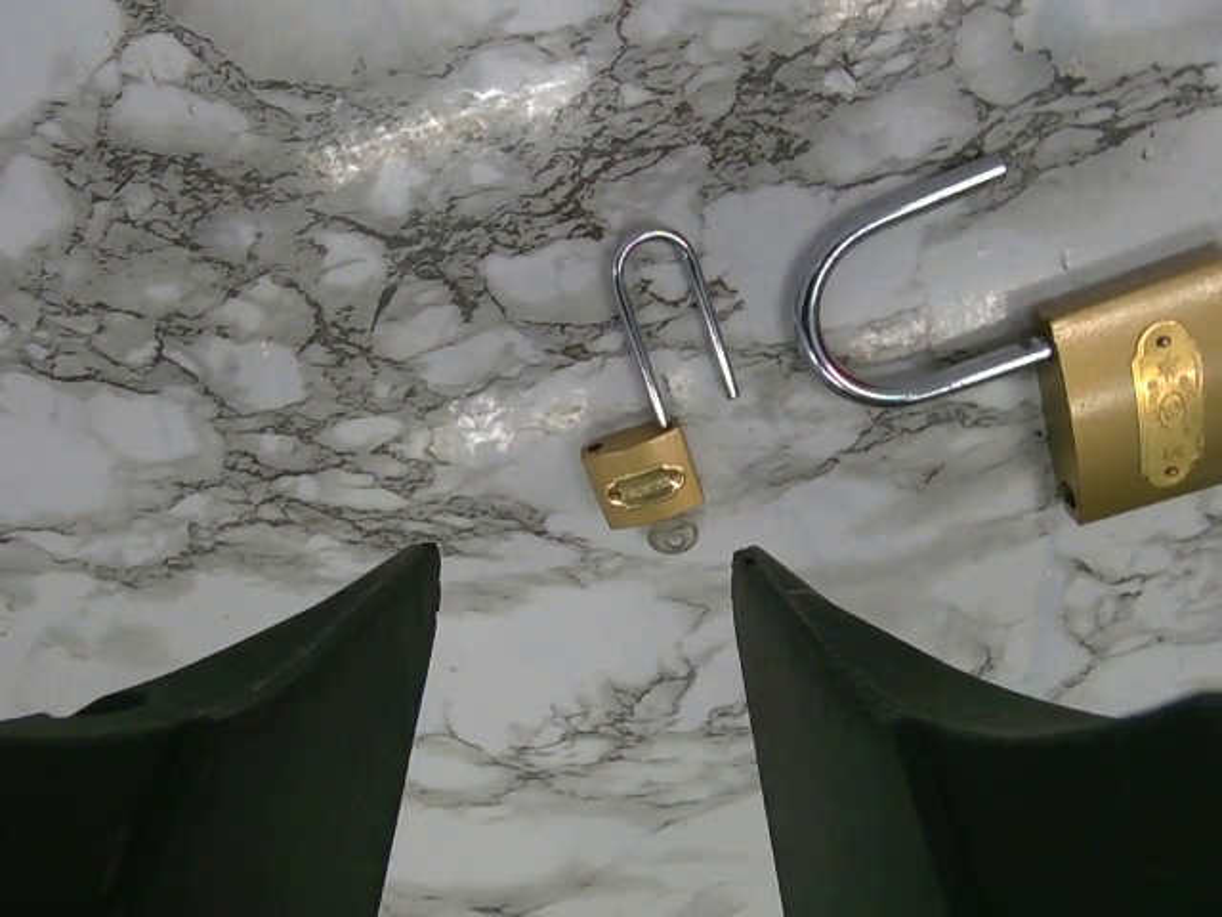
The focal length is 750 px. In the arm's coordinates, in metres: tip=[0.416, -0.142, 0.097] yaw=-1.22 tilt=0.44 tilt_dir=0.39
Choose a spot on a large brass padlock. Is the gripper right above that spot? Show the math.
Large brass padlock: at (1146, 405)
Going straight down, the gripper lands at: (599, 419)
Error right in the picture ≈ 0.143 m
Error up in the picture ≈ 0.014 m
Picture right, in the arm's axes = (cos(yaw), sin(yaw)) = (cos(-1.22), sin(-1.22)) = (0.344, -0.939)
Picture up, in the arm's axes = (-sin(yaw), cos(yaw)) = (0.939, 0.344)
Move = error right × picture right + error up × picture up = 0.143 × (0.344, -0.939) + 0.014 × (0.939, 0.344) = (0.062, -0.129) m
Goal = tip + move = (0.416, -0.142) + (0.062, -0.129) = (0.478, -0.271) m
Length of the move = √(0.062² + (-0.129)²) = 0.143 m
Lined up (within 0.02 m)? 0.143 ≥ 0.02, so no
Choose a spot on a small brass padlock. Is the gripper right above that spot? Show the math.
Small brass padlock: at (644, 476)
Going straight down, the gripper lands at: (599, 419)
Error right in the picture ≈ 0.013 m
Error up in the picture ≈ -0.012 m
Picture right, in the arm's axes = (cos(yaw), sin(yaw)) = (cos(-1.22), sin(-1.22)) = (0.344, -0.939)
Picture up, in the arm's axes = (-sin(yaw), cos(yaw)) = (0.939, 0.344)
Move = error right × picture right + error up × picture up = 0.013 × (0.344, -0.939) + (-0.012) × (0.939, 0.344) = (-0.007, -0.016) m
Goal = tip + move = (0.416, -0.142) + (-0.007, -0.016) = (0.409, -0.158) m
Length of the move = √((-0.007)² + (-0.016)²) = 0.017 m
Lined up (within 0.02 m)? 0.017 < 0.02, so yes
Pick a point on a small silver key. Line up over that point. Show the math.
Small silver key: at (673, 541)
Going straight down, the gripper lands at: (599, 419)
Error right in the picture ≈ 0.023 m
Error up in the picture ≈ -0.041 m
Picture right, in the arm's axes = (cos(yaw), sin(yaw)) = (cos(-1.22), sin(-1.22)) = (0.344, -0.939)
Picture up, in the arm's axes = (-sin(yaw), cos(yaw)) = (0.939, 0.344)
Move = error right × picture right + error up × picture up = 0.023 × (0.344, -0.939) + (-0.041) × (0.939, 0.344) = (-0.031, -0.036) m
Goal = tip + move = (0.416, -0.142) + (-0.031, -0.036) = (0.385, -0.178) m
Length of the move = √((-0.031)² + (-0.036)²) = 0.048 m
Lined up before moving (within 0.02 m)? 0.048 ≥ 0.02, so no
